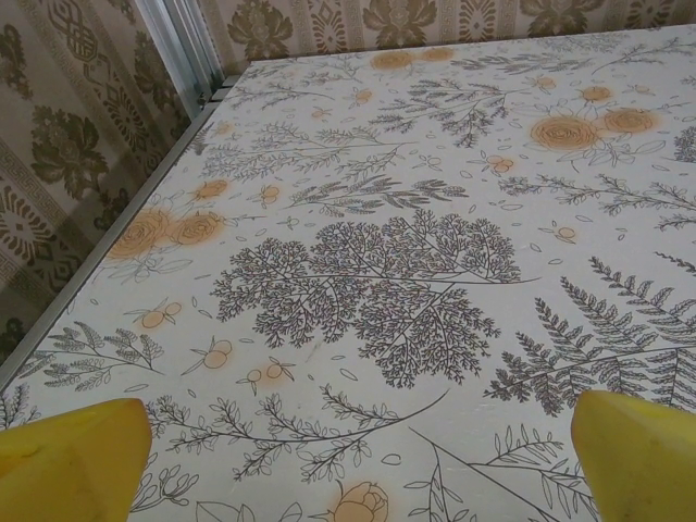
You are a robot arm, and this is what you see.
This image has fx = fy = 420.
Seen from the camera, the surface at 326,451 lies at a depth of 6 inches.
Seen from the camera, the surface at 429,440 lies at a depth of 6 inches.
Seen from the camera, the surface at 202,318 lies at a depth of 8 inches.
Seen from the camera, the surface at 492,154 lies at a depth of 11 inches.
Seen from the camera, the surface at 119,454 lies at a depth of 3 inches.
